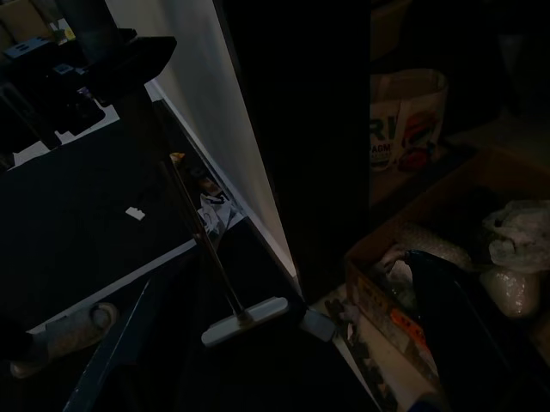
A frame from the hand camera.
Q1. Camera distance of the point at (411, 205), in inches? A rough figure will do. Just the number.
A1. 28

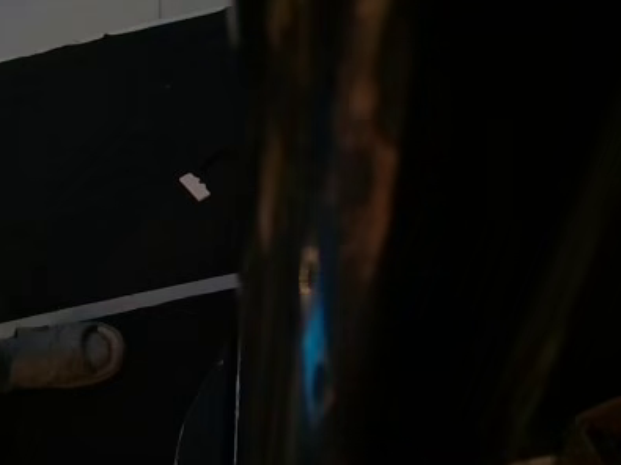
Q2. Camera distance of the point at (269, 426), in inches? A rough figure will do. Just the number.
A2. 3

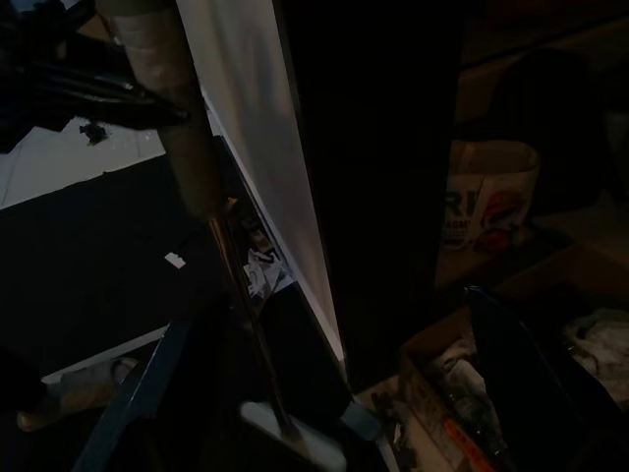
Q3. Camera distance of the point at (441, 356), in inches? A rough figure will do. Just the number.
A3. 29

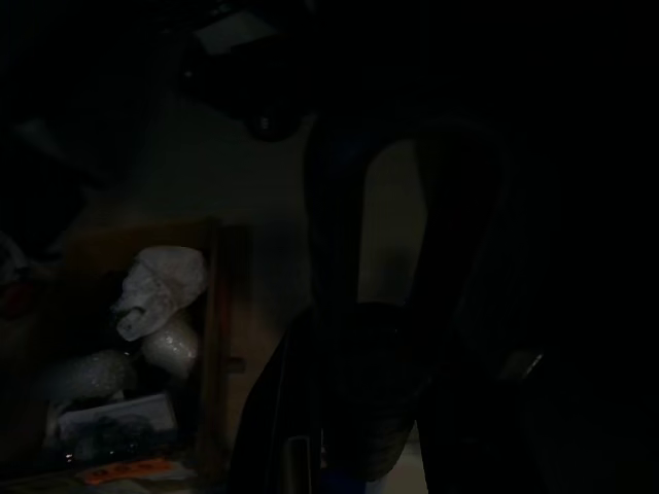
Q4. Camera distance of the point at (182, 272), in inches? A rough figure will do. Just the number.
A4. 28

